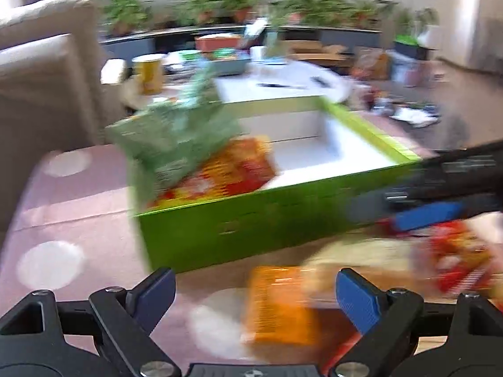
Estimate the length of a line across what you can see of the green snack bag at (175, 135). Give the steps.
Real span ~ 9.6 cm
Endpoints: (137, 159), (224, 106)
Apparent span = sqrt((224 - 137)**2 + (159 - 106)**2) = 102 px
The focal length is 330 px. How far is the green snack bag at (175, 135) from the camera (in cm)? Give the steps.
Distance from the camera = focal length * real span / apparent span = 330 * 9.6 / 102 = 31.1 cm
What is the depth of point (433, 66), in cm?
256.3
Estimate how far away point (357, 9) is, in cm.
251.6
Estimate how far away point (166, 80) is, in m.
1.040
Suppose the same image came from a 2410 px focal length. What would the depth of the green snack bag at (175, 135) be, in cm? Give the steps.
Distance from the camera = focal length * real span / apparent span = 2410 * 9.6 / 102 = 226.8 cm
